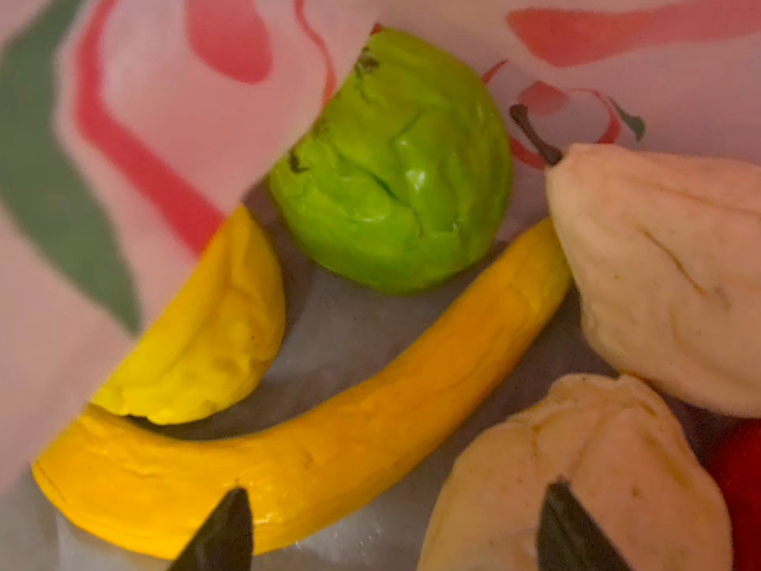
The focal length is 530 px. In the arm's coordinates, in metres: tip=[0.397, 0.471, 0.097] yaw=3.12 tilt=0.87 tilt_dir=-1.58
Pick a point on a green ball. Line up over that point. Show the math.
Green ball: pixel (390, 187)
Going straight down, the gripper lands at: (384, 499)
Offset right in the image ≈ 0.001 m
Offset up in the image ≈ 0.071 m
Image right, in the arm's axes = (cos(yaw), sin(yaw)) = (cos(3.12), sin(3.12)) = (-1.000, 0.022)
Image up, in the arm's axes = (-sin(yaw), cos(yaw)) = (-0.022, -1.000)
Move = offset right × image right + offset up × image up = 0.001 × (-1.000, 0.022) + 0.071 × (-0.022, -1.000) = (-0.003, -0.071) m
New position = tip + move = (0.397, 0.471) + (-0.003, -0.071) = (0.394, 0.400) m
Distance to move = √((-0.003)² + (-0.071)²) = 0.071 m
Lined up already (within 0.02 m)? 0.071 ≥ 0.02, so no
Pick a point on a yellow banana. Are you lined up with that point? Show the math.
Yellow banana: pixel (137, 483)
Going straight down, the gripper lands at: (384, 499)
Offset right in the image ≈ -0.068 m
Offset up in the image ≈ 0.004 m
Image right, in the arm's axes = (cos(yaw), sin(yaw)) = (cos(3.12), sin(3.12)) = (-1.000, 0.022)
Image up, in the arm's axes = (-sin(yaw), cos(yaw)) = (-0.022, -1.000)
Move = offset right × image right + offset up × image up = -0.068 × (-1.000, 0.022) + 0.004 × (-0.022, -1.000) = (0.068, -0.005) m
New position = tip + move = (0.397, 0.471) + (0.068, -0.005) = (0.465, 0.466) m
Distance to move = √(0.068² + (-0.005)²) = 0.068 m
Lined up (within 0.02 m)? 0.068 ≥ 0.02, so no
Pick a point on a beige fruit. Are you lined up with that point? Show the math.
Beige fruit: pixel (716, 269)
Going straight down, the gripper lands at: (384, 499)
Offset right in the image ≈ 0.084 m
Offset up in the image ≈ 0.051 m
Image right, in the arm's axes = (cos(yaw), sin(yaw)) = (cos(3.12), sin(3.12)) = (-1.000, 0.022)
Image up, in the arm's axes = (-sin(yaw), cos(yaw)) = (-0.022, -1.000)
Move = offset right × image right + offset up × image up = 0.084 × (-1.000, 0.022) + 0.051 × (-0.022, -1.000) = (-0.085, -0.049) m
New position = tip + move = (0.397, 0.471) + (-0.085, -0.049) = (0.312, 0.422) m
Distance to move = √((-0.085)² + (-0.049)²) = 0.098 m
Lined up (within 0.02 m)? 0.098 ≥ 0.02, so no
